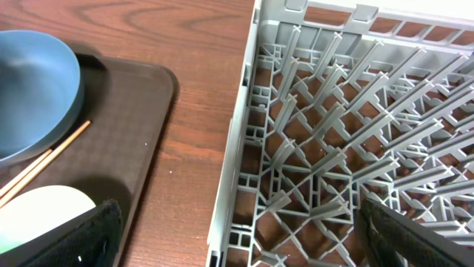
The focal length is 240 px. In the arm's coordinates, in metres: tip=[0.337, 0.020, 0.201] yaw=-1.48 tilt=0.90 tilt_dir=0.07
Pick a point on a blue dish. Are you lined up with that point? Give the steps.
Blue dish: at (41, 91)
Spot straight below the gripper: (229, 239)
Gap right in the image ≈ -0.280 m
Gap up in the image ≈ 0.196 m
Image right, in the arm's axes = (cos(yaw), sin(yaw)) = (cos(-1.48), sin(-1.48)) = (0.091, -0.996)
Image up, in the arm's axes = (-sin(yaw), cos(yaw)) = (0.996, 0.091)
Move = gap right × image right + gap up × image up = -0.280 × (0.091, -0.996) + 0.196 × (0.996, 0.091) = (0.170, 0.297) m
Goal = tip + move = (0.337, 0.020) + (0.170, 0.297) = (0.507, 0.317) m
Length of the move = √(0.170² + 0.297²) = 0.342 m
Lined up (within 0.02 m)? 0.342 ≥ 0.02, so no
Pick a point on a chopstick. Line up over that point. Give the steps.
Chopstick: at (41, 164)
Spot straight below the gripper: (229, 239)
Gap right in the image ≈ -0.240 m
Gap up in the image ≈ 0.085 m
Image right, in the arm's axes = (cos(yaw), sin(yaw)) = (cos(-1.48), sin(-1.48)) = (0.091, -0.996)
Image up, in the arm's axes = (-sin(yaw), cos(yaw)) = (0.996, 0.091)
Move = gap right × image right + gap up × image up = -0.240 × (0.091, -0.996) + 0.085 × (0.996, 0.091) = (0.063, 0.247) m
Goal = tip + move = (0.337, 0.020) + (0.063, 0.247) = (0.400, 0.267) m
Length of the move = √(0.063² + 0.247²) = 0.255 m
Lined up before the move (within 0.02 m)? 0.255 ≥ 0.02, so no
